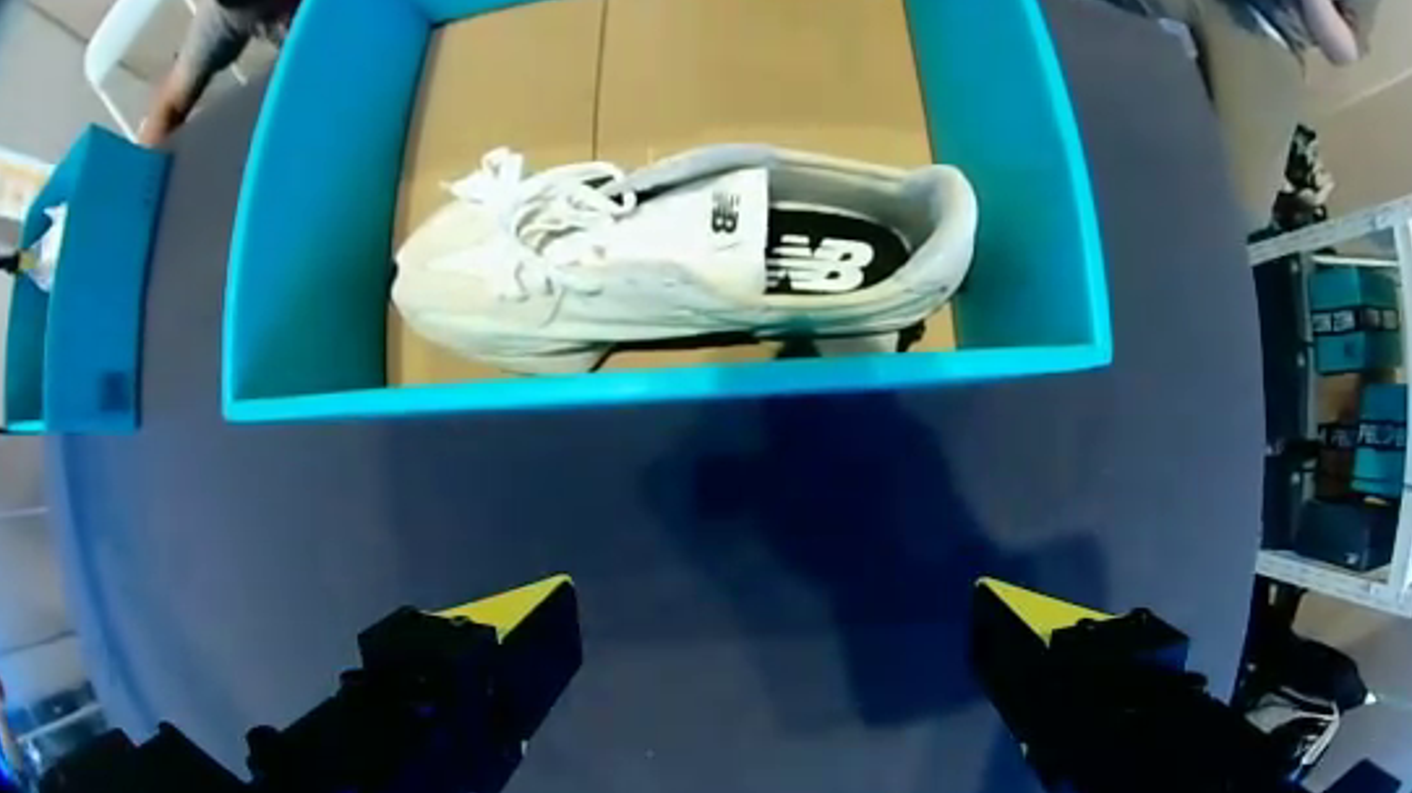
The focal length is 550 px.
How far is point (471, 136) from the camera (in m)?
0.29
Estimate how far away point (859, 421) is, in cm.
31.0
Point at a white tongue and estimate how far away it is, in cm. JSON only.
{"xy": [706, 228], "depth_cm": 20.5}
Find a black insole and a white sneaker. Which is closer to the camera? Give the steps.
Black insole: at (823, 254), depth: about 26.3 cm
White sneaker: at (544, 269), depth: about 20.9 cm
Compare the depths: 20.9 < 26.3
Closer to the camera: white sneaker
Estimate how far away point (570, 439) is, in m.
0.30
